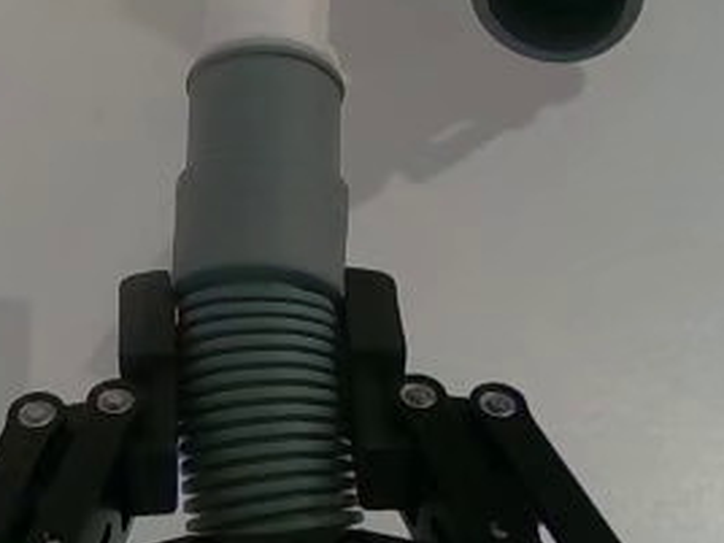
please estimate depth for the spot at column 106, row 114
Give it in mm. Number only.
276
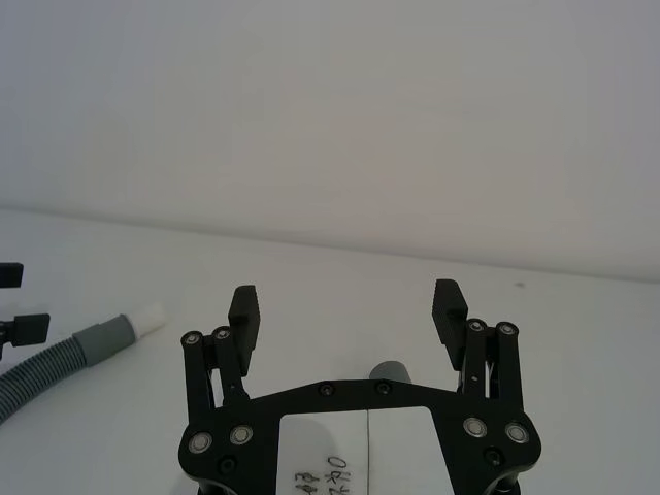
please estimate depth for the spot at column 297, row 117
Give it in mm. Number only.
383
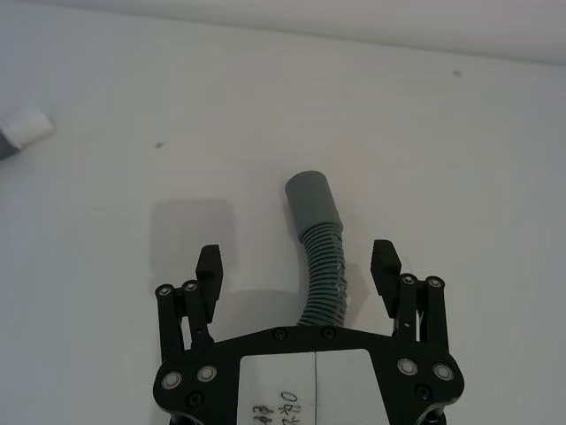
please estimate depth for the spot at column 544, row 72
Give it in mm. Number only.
316
